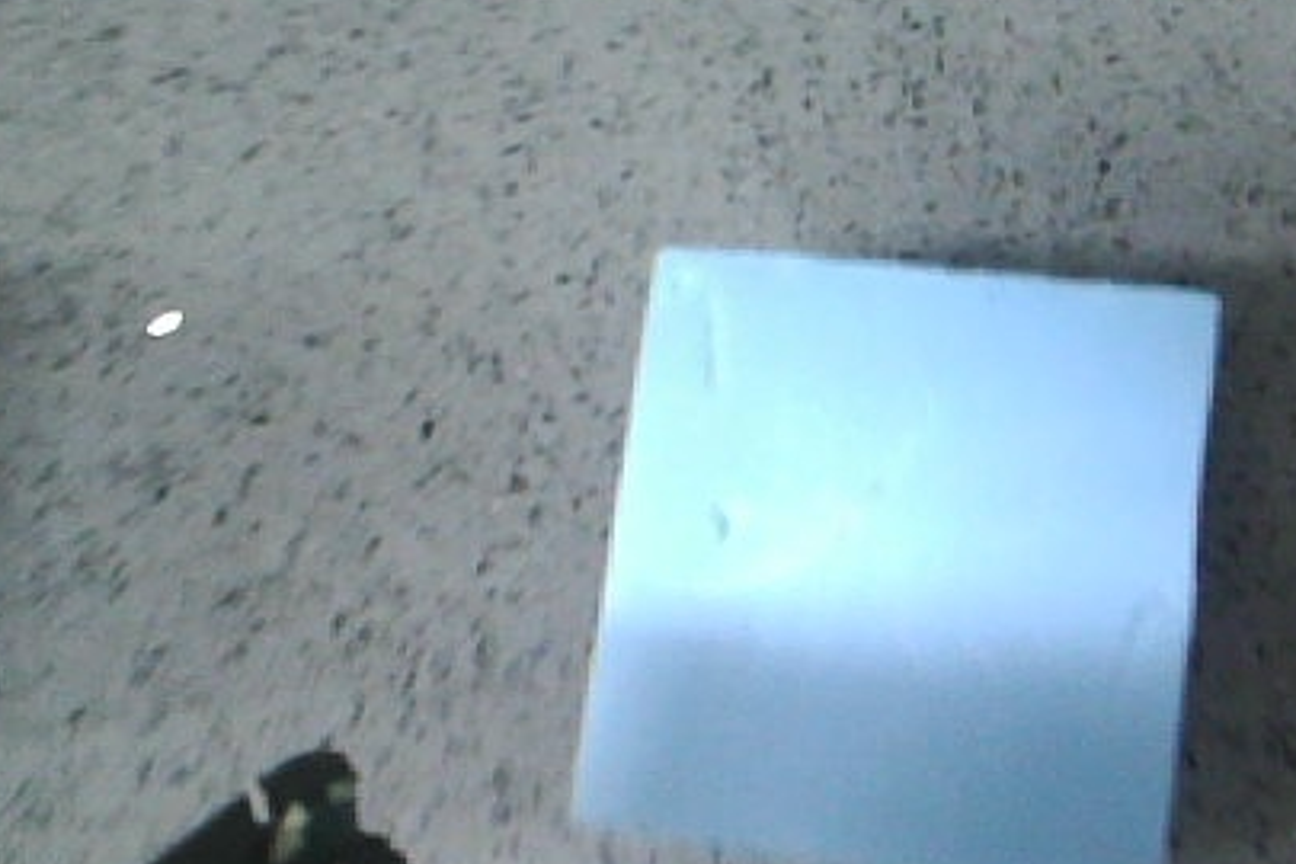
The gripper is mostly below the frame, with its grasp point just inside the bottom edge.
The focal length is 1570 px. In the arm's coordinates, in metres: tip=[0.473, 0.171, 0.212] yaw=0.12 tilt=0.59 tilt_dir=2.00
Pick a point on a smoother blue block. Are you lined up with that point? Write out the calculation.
Smoother blue block: at (900, 568)
Where the gripper would land: (981, 833)
Error right in the image ≈ -0.008 m
Error up in the image ≈ 0.025 m
Image right, in the arm's axes = (cos(yaw), sin(yaw)) = (cos(0.12), sin(0.12)) = (0.993, 0.120)
Image up, in the arm's axes = (-sin(yaw), cos(yaw)) = (-0.120, 0.993)
Move = error right × image right + error up × image up = -0.008 × (0.993, 0.120) + 0.025 × (-0.120, 0.993) = (-0.011, 0.024) m
New position = tip + move = (0.473, 0.171) + (-0.011, 0.024) = (0.462, 0.195) m
Distance to move = √((-0.011)² + 0.024²) = 0.026 m
Lined up (within 0.02 m)? 0.026 ≥ 0.02, so no
